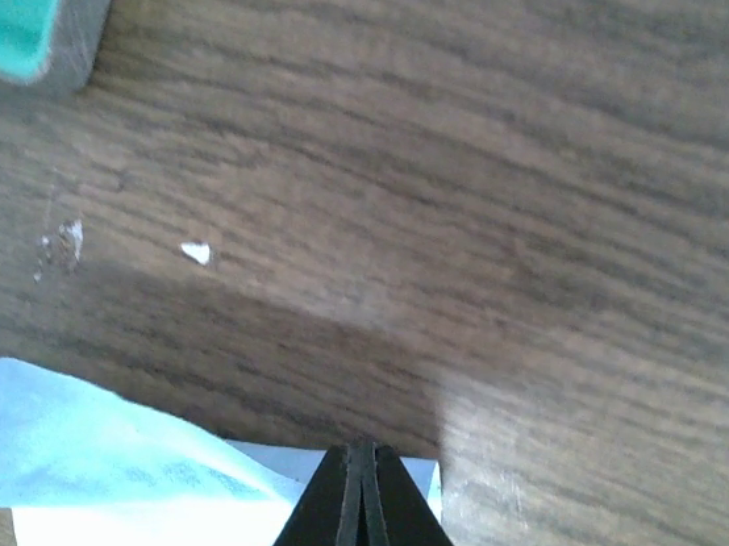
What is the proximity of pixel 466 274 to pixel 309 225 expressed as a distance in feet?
0.13

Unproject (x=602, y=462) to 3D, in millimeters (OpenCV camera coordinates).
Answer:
(57, 46, 123)

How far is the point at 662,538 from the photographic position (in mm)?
123

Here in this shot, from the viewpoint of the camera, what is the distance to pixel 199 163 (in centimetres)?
13.1

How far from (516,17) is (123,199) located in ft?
0.35

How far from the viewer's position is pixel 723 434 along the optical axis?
117mm

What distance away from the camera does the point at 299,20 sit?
0.400 ft

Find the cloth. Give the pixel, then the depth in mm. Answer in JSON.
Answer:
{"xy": [104, 500], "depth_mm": 143}

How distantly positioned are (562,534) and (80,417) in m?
0.13

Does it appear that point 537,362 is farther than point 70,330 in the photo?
No

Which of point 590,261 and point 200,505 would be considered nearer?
point 590,261

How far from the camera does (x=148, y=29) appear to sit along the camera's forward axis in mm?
129

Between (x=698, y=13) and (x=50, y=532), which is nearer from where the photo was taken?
(x=698, y=13)

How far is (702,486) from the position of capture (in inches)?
4.71

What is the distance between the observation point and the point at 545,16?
11.3 centimetres

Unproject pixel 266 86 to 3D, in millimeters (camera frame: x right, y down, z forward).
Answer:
(-24, -45, 125)

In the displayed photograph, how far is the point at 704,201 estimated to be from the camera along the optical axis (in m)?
0.11

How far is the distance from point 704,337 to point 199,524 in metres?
0.14
